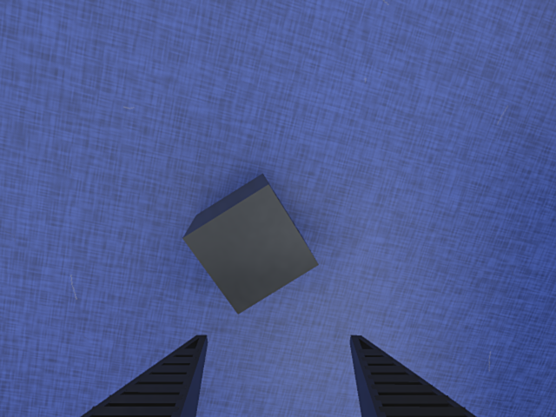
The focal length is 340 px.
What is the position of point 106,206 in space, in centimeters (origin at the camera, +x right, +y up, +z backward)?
(-8.8, 0.1, -17.3)

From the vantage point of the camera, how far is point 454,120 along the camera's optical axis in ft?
0.60

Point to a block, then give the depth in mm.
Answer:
(249, 244), 142 mm

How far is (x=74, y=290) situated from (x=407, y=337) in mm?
194

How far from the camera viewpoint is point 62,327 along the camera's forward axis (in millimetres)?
185

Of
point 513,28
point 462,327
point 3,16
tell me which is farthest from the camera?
point 462,327

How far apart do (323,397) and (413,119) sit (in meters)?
0.17

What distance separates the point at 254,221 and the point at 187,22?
0.331ft

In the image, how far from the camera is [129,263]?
181mm

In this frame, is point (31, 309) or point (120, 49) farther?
point (31, 309)

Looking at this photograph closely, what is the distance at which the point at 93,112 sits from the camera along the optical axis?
16.3 cm

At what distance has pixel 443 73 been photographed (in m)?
0.18

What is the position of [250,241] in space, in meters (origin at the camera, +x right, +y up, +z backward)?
(-0.011, -0.014, -0.142)

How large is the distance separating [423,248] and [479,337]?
0.07 meters

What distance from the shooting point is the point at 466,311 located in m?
0.21

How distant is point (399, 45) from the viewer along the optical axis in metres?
0.17

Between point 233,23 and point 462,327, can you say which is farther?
point 462,327

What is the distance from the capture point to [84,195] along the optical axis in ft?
0.56
